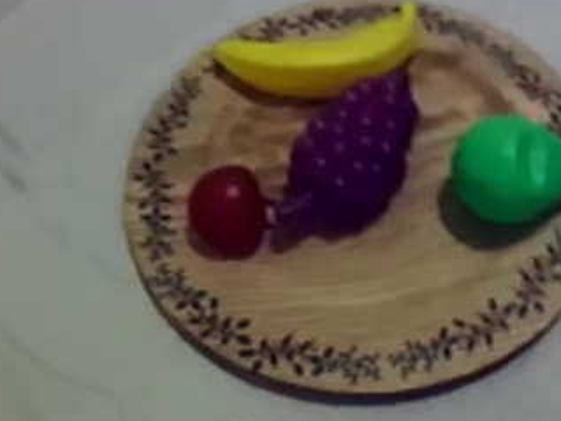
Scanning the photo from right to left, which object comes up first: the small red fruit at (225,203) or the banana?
the banana

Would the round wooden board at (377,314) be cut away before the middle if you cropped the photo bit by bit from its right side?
yes

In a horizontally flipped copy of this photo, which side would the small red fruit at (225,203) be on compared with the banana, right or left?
right

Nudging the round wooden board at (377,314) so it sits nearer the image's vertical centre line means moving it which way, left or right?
left

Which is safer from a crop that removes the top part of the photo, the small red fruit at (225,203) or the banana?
the small red fruit

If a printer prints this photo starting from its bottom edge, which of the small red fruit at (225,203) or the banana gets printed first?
the small red fruit

